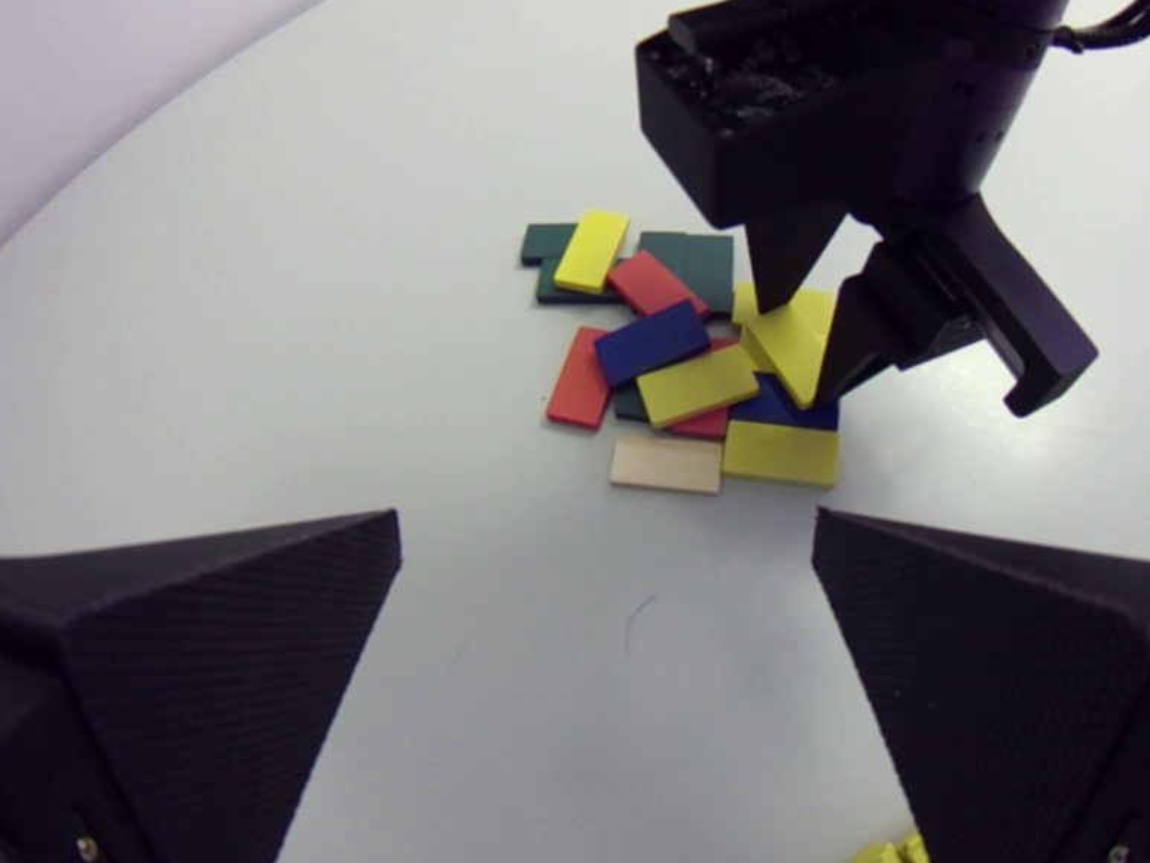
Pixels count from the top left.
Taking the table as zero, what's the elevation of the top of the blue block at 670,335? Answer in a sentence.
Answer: Measured up from the table, the highest point of the blue block at 670,335 is at 0.7in.
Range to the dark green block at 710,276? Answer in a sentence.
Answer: The dark green block at 710,276 has a depth from the camera of 11.1in.
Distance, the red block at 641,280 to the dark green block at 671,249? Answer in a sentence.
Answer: In the real scene, the red block at 641,280 and the dark green block at 671,249 are separated by 1.0in, point to point.
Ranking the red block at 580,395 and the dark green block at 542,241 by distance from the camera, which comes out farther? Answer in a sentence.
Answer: Measured from the camera, the farther of the red block at 580,395 and the dark green block at 542,241 is the dark green block.
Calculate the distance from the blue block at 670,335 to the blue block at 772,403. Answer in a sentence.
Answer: The segment joining the blue block at 670,335 and the blue block at 772,403 has a length of 1.8in.
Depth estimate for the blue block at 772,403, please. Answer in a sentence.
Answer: The distance between the camera and the blue block at 772,403 comes out to 9.8in.
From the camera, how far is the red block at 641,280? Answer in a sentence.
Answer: The red block at 641,280 sits 11.0in from the camera.
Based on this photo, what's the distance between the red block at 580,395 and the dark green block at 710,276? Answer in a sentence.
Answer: As the crow flies, the red block at 580,395 to the dark green block at 710,276 is 3.0in.
